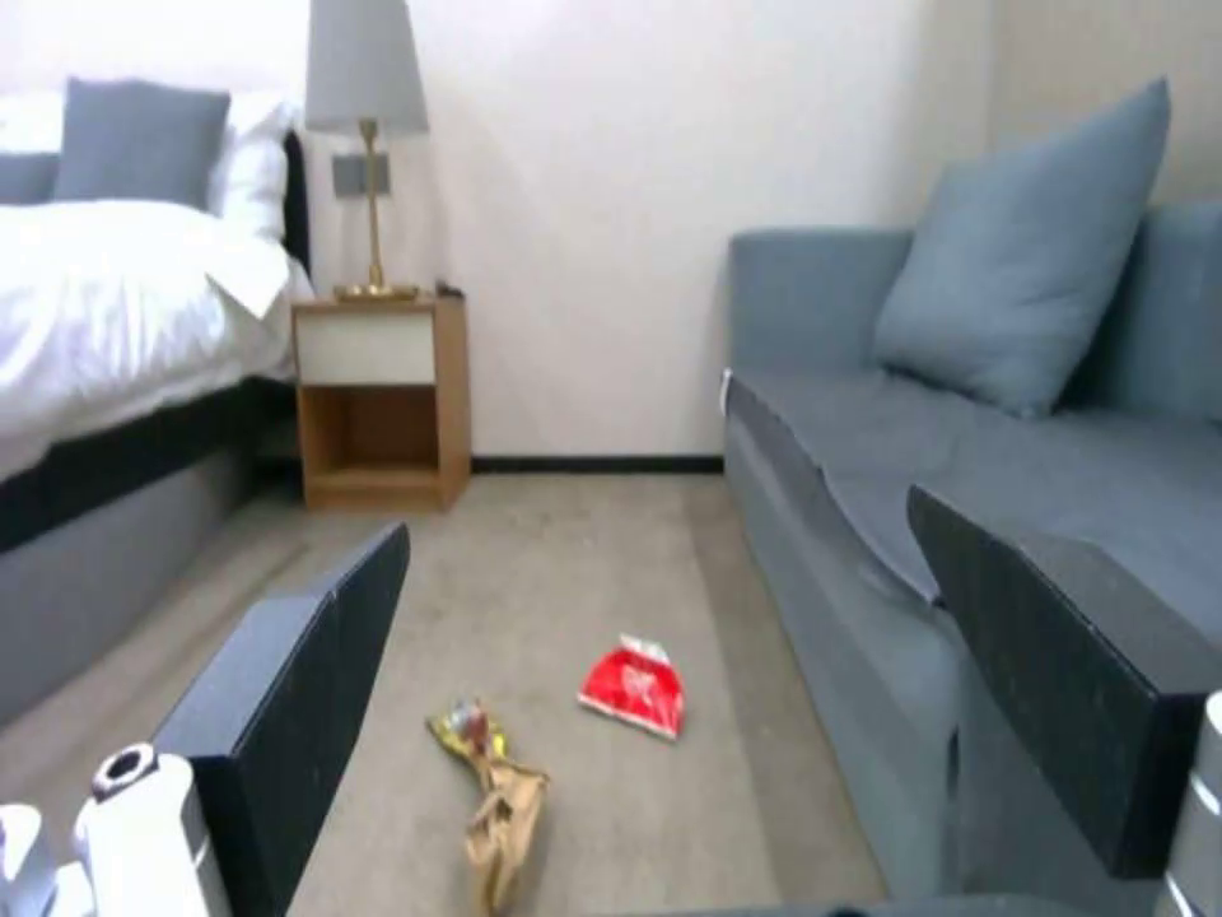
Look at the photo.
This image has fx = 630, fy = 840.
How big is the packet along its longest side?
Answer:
Estimated 153 mm.
